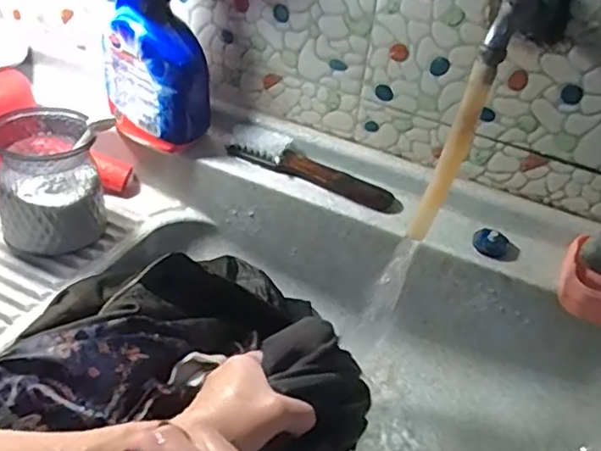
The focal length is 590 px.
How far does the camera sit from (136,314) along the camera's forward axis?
0.569 meters

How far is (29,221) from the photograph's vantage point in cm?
59.7

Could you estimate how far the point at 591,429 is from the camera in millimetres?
590

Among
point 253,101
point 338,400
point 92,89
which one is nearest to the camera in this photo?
point 338,400

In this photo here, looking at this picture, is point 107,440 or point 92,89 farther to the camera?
point 92,89

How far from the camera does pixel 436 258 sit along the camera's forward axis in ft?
1.973

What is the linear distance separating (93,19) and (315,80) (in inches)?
12.13

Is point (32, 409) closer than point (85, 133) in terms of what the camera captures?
Yes

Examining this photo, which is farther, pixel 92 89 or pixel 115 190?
pixel 92 89

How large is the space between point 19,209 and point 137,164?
177mm

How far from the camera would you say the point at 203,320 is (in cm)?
60.8

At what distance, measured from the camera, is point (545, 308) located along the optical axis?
580mm

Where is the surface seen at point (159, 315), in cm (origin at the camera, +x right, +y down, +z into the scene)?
(-14.0, 9.0, 58.2)

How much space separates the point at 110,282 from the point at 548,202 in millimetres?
461

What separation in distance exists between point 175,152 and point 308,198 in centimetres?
16.2

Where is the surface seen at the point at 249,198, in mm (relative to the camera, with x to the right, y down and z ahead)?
(-58, -31, 672)

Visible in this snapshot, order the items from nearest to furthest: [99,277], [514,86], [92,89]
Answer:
[514,86], [99,277], [92,89]

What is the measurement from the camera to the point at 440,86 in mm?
581

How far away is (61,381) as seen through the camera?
0.491 m

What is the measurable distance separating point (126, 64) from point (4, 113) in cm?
13.6

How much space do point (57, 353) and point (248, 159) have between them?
293 millimetres

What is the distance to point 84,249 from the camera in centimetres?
63.0

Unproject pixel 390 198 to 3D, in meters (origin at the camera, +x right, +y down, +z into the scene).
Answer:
(0.097, -0.029, 0.633)
